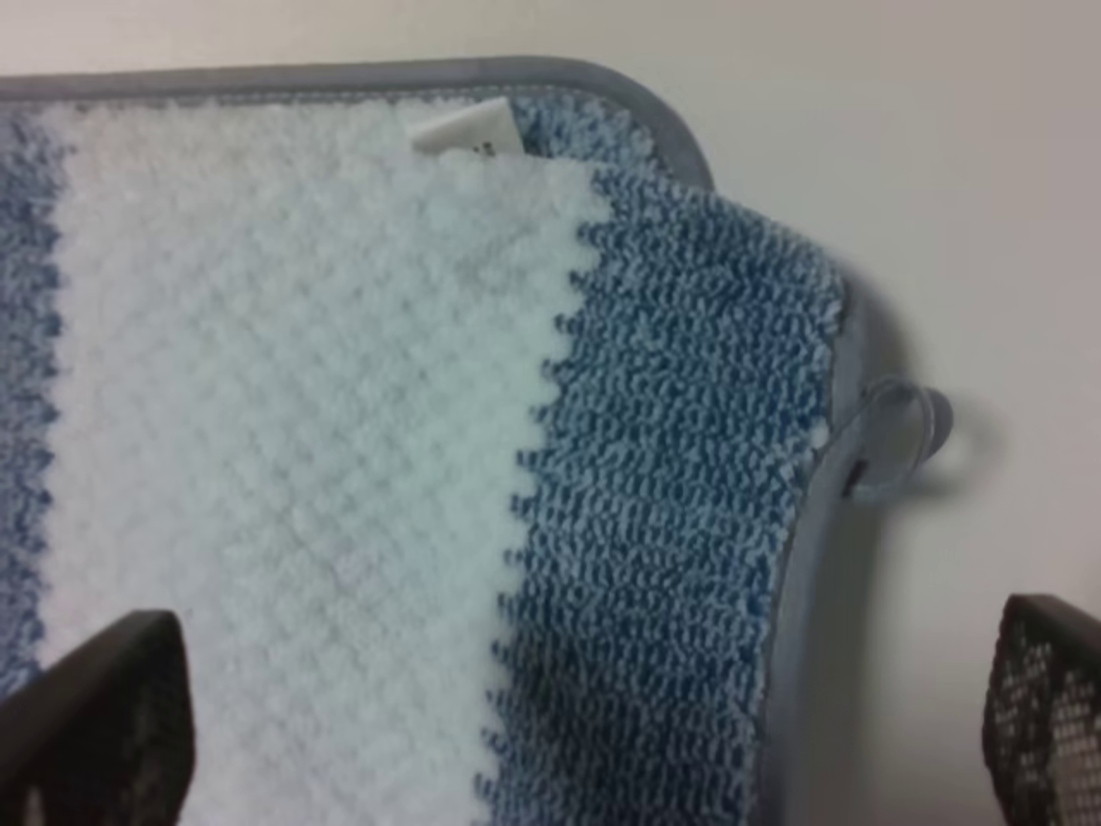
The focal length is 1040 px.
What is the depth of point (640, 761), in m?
0.178
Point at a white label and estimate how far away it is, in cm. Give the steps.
Position in the image: (463, 128)
Edge pixels: (413, 125), (515, 125)
Apparent span = 515 - 413 = 102 px
Actual span ≈ 1.9 cm
Distance = focal length · actual span / apparent span = 1040 · 1.9 / 102 = 19.4 cm
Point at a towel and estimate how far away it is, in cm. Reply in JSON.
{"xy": [344, 448], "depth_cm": 19.0}
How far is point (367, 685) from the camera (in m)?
0.192
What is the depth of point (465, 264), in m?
0.187
